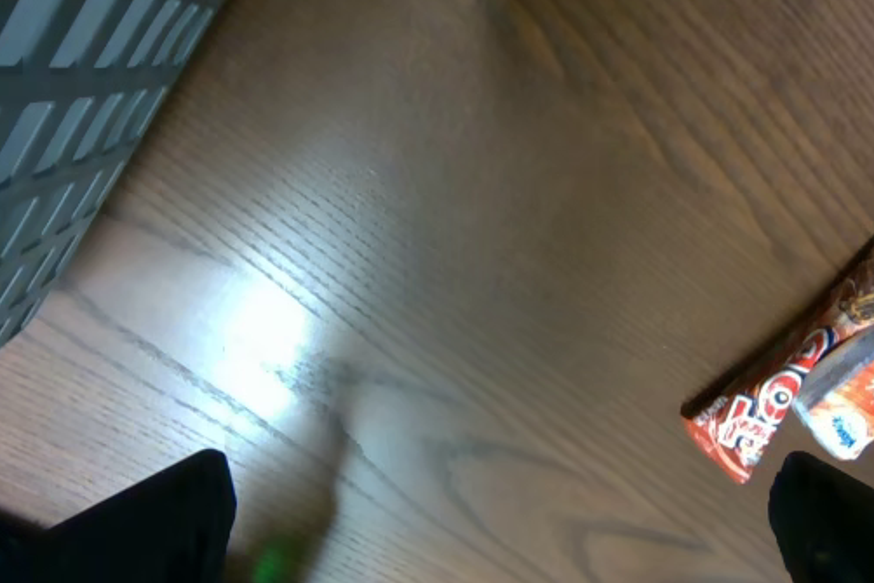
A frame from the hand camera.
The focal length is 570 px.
Where does the grey slatted bin at x=68, y=42 sit relative to the end effector, in its frame, along all three axes? A rough figure will do. Spell it out.
Left by twelve centimetres; up by six centimetres; forward by nine centimetres

